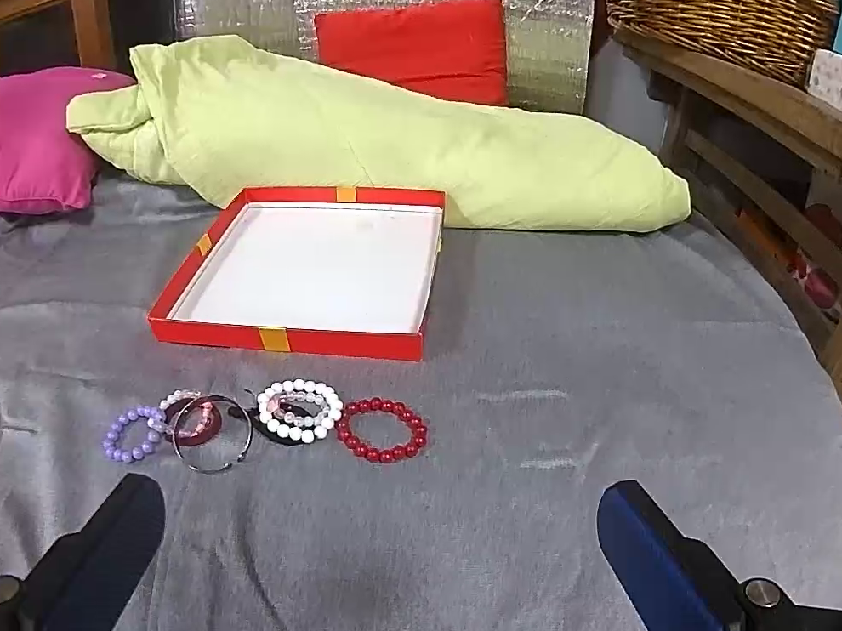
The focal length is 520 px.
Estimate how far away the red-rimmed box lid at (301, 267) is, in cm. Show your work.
True size: about 27.5 cm
Endpoints: (184, 259), (432, 276)
Size in pixels = sqrt((432 - 184)^2 + (276 - 259)^2) = 249 px
Distance = focal length * true size / size in pixels = 520 * 27.5 / 249 = 57.4 cm
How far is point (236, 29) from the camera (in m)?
1.066
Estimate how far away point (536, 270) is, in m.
0.563
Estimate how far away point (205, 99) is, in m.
0.628
